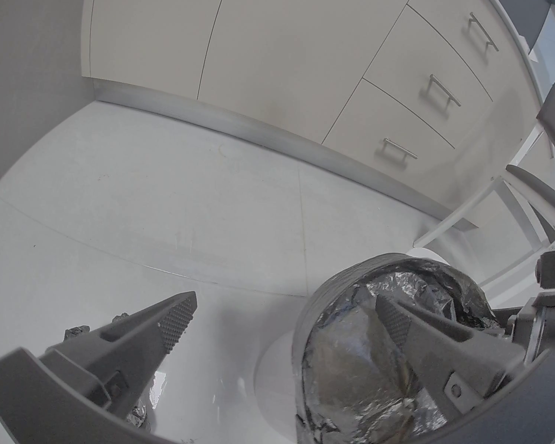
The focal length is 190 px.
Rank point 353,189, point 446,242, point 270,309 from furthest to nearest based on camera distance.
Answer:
1. point 446,242
2. point 353,189
3. point 270,309

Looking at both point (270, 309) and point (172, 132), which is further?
point (172, 132)

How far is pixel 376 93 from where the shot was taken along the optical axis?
39.7cm

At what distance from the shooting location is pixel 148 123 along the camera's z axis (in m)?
0.469

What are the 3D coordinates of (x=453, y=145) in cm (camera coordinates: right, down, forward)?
(61.4, -24.9, 48.2)

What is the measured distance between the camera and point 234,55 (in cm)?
34.5

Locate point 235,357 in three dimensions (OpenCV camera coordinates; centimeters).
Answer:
(-6.4, 20.8, 26.0)

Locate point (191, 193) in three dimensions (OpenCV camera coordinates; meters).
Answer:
(-0.191, -0.060, 0.400)

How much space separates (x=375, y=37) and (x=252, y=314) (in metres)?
0.632

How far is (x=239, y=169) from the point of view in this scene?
50.4cm

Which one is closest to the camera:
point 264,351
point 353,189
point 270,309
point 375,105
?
point 264,351

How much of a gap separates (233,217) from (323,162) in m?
0.403

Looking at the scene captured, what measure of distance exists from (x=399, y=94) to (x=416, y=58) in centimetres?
10.8

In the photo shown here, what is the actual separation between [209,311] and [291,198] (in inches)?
13.43

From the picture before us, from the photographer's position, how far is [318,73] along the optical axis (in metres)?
0.376

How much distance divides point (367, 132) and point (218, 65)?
44.4 centimetres

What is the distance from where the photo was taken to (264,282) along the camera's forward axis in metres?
0.352

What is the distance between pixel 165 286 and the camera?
28.0 centimetres

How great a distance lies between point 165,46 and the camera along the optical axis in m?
0.310

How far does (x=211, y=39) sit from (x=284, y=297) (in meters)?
0.577

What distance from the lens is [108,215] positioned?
0.293m

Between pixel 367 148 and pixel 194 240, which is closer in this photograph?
pixel 194 240
